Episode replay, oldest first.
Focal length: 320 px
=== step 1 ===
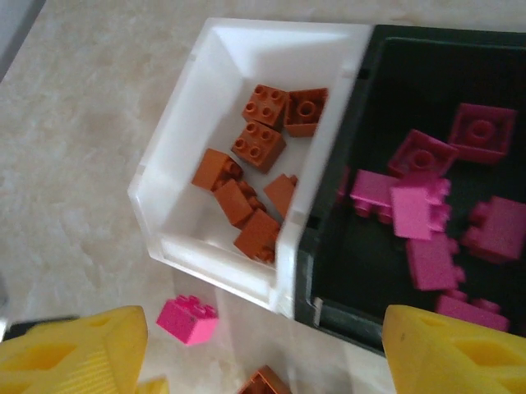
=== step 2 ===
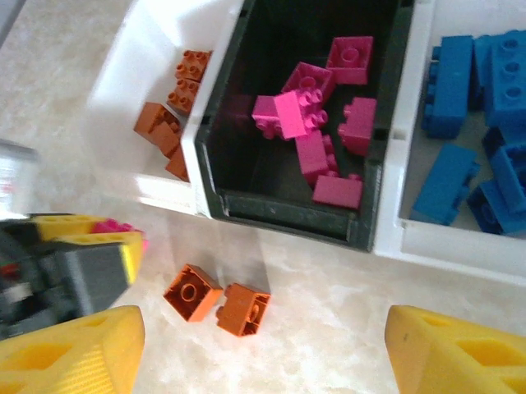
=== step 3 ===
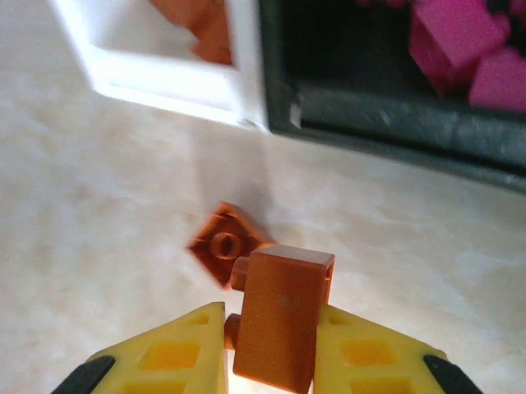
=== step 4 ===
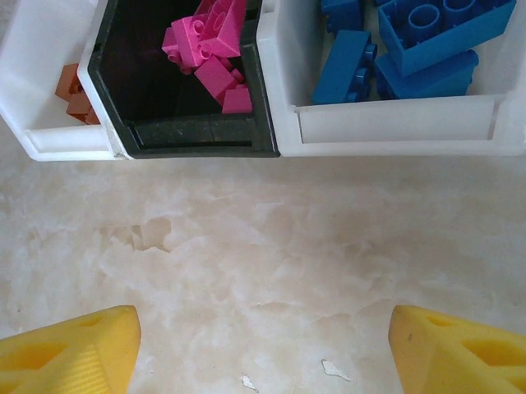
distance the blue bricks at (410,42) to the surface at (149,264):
22.2 cm
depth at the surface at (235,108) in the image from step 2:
23.6 cm
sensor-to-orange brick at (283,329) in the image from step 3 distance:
7.7 cm
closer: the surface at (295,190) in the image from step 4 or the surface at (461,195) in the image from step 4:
the surface at (461,195) in the image from step 4
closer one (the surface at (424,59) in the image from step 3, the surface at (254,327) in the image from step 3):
the surface at (254,327) in the image from step 3
